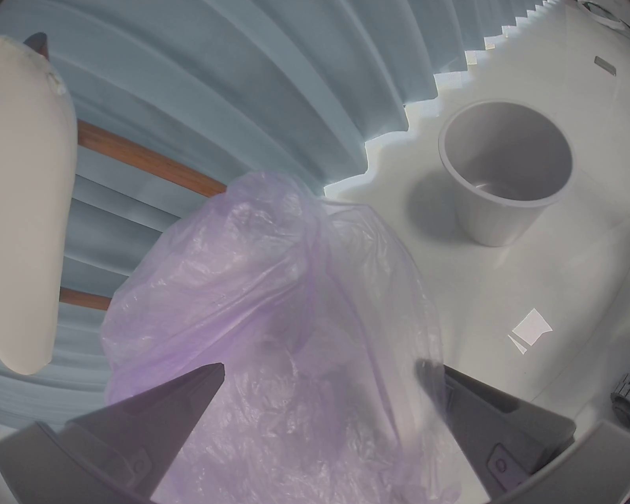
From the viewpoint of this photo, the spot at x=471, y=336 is 35 centimetres away.
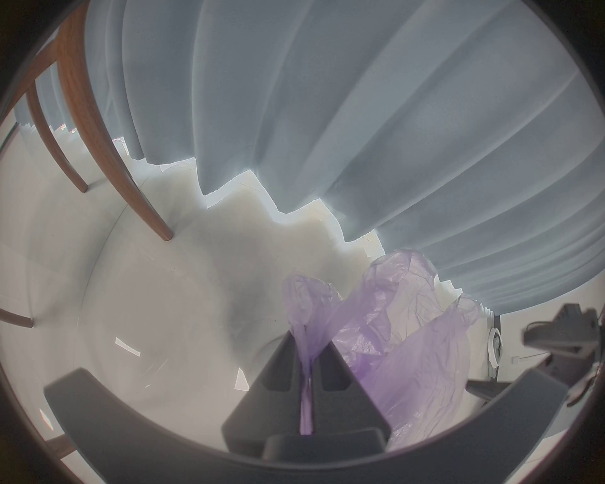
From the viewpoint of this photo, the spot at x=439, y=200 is 31 centimetres away.
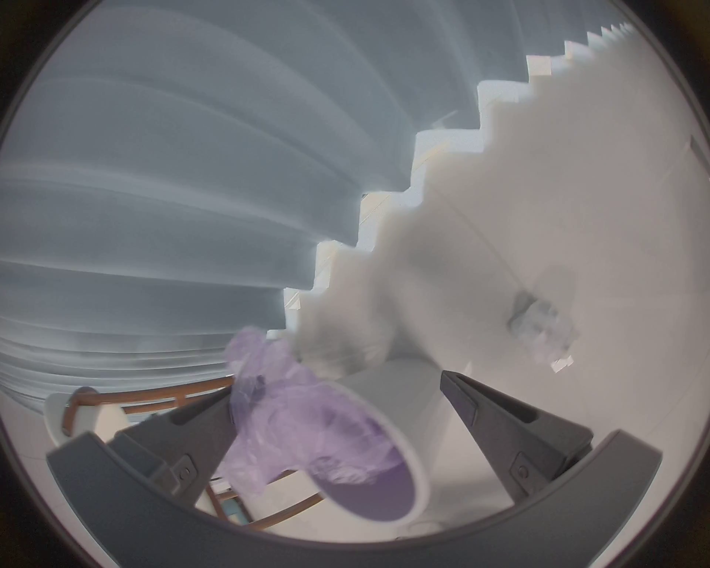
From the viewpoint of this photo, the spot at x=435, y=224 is 36 centimetres away.
